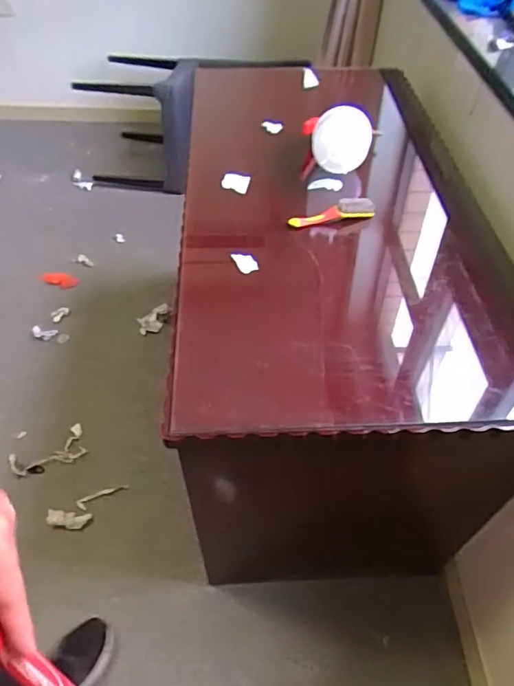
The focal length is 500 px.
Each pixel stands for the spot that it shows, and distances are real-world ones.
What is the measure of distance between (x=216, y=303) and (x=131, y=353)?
3.036ft

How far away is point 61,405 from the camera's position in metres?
1.562

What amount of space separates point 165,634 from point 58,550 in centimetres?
35.2

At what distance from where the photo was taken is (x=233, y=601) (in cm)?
121.1

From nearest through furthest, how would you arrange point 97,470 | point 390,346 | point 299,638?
1. point 299,638
2. point 97,470
3. point 390,346

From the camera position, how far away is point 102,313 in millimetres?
1755

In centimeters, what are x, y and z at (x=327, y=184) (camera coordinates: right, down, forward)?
(14.8, -33.3, 105.1)

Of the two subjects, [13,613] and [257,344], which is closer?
[13,613]

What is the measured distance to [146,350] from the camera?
169.2 centimetres

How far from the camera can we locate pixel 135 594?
121.9cm

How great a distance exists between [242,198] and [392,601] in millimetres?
992

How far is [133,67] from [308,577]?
2.332 m

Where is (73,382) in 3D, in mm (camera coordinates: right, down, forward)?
(-590, 127, 1603)

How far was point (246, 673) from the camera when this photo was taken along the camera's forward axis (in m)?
1.111

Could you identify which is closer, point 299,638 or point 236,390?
point 236,390

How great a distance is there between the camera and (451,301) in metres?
1.866

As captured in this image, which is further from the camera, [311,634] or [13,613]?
[311,634]

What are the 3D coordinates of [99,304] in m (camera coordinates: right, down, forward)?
(-0.562, -0.136, 1.779)

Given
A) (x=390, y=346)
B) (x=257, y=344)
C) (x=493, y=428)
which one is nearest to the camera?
(x=493, y=428)

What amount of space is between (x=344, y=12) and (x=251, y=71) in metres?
1.151

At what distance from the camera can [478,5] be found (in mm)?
1324

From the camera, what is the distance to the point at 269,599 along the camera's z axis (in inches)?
47.80

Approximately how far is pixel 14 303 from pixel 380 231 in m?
1.834
